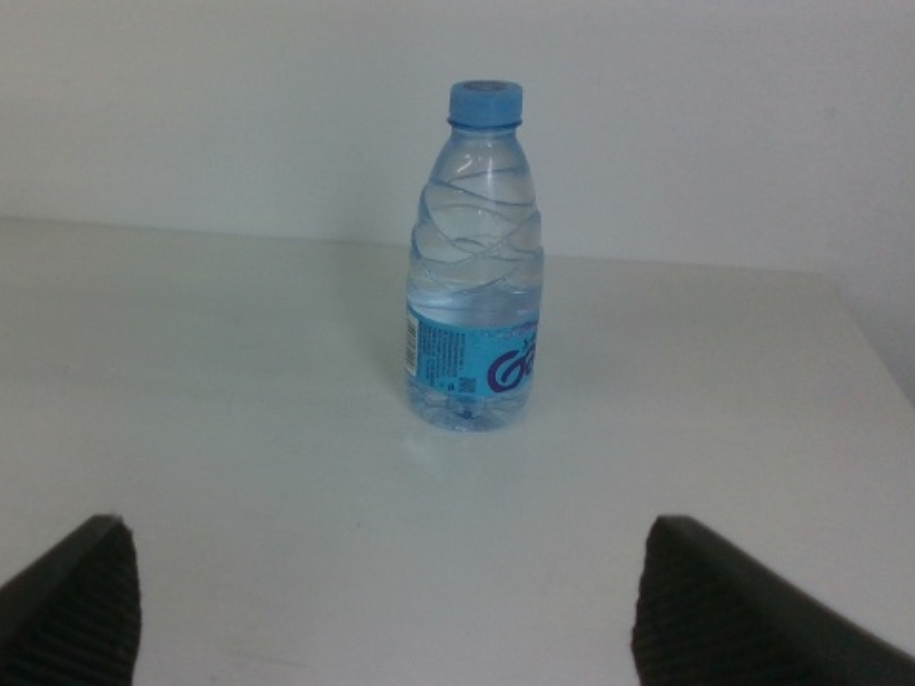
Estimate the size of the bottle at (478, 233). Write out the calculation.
True size ~ 16.6 cm
Opposite edges: (461, 430), (492, 83)
Apparent size = sqrt((492 - 461)**2 + (430 - 83)**2) = 348 px
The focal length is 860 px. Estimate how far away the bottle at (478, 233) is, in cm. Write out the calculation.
Distance = focal length * true size / apparent size = 860 * 16.6 / 348 = 41.0 cm
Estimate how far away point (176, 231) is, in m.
0.675
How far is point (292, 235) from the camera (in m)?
0.662
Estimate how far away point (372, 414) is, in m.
0.450
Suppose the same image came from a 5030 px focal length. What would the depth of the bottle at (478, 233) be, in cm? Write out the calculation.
Distance = focal length * true size / apparent size = 5030 * 16.6 / 348 = 239.9 cm
